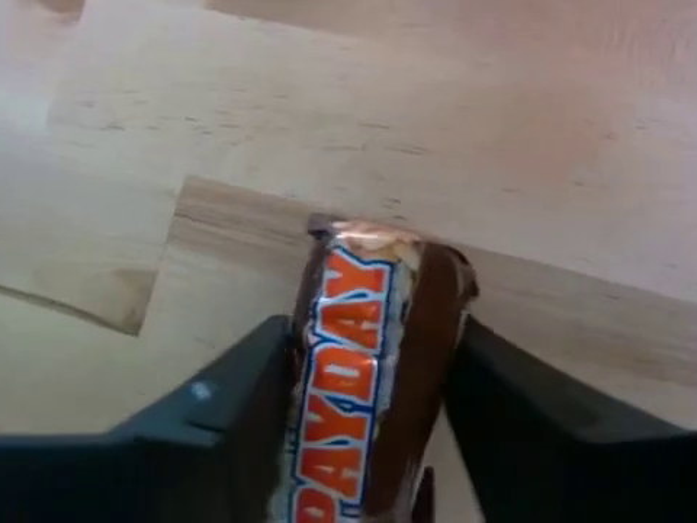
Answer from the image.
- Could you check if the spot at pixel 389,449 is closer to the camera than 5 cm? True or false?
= false
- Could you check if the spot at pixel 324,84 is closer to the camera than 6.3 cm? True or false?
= false
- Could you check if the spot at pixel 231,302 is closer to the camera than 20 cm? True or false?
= true
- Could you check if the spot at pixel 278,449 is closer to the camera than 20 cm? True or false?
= true
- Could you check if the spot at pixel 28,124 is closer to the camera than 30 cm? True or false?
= true
